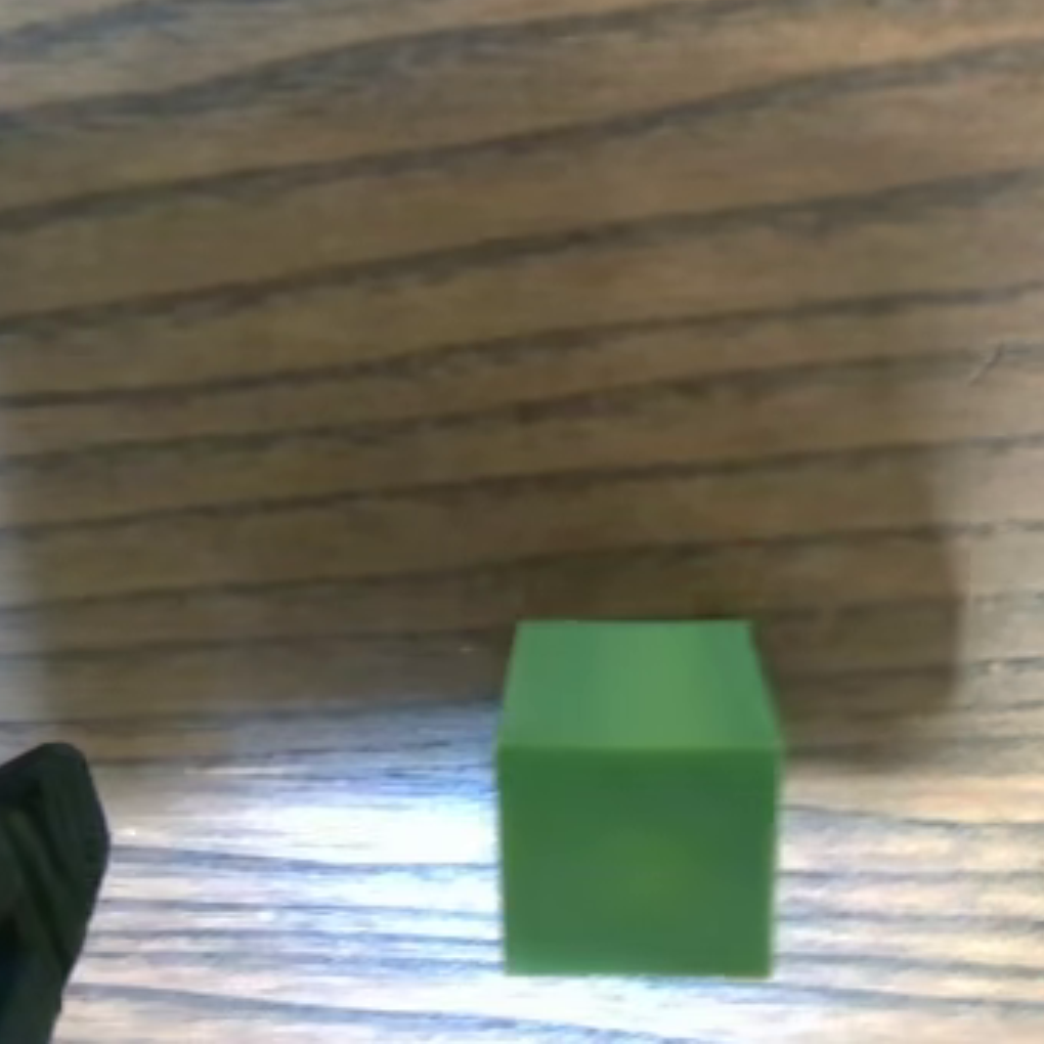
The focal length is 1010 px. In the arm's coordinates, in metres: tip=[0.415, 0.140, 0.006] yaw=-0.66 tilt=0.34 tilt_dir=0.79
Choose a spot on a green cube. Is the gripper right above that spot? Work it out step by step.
Green cube: pixel (640, 793)
Where the gripper would land: (582, 799)
Gap right in the image ≈ 0.006 m
Gap up in the image ≈ 0.006 m
Image right, in the arm's axes = (cos(yaw), sin(yaw)) = (cos(-0.66), sin(-0.66)) = (0.790, -0.613)
Image up, in the arm's axes = (-sin(yaw), cos(yaw)) = (0.613, 0.790)
Move = gap right · image right + gap up · image up = 0.006 · (0.790, -0.613) + 0.006 · (0.613, 0.790) = (0.008, 0.001) m
New position = tip + move = (0.415, 0.140) + (0.008, 0.001) = (0.423, 0.141) m
Distance to move = √(0.008² + 0.001²) = 0.008 m
Lined up (within 0.02 m)? 0.008 < 0.02, so yes
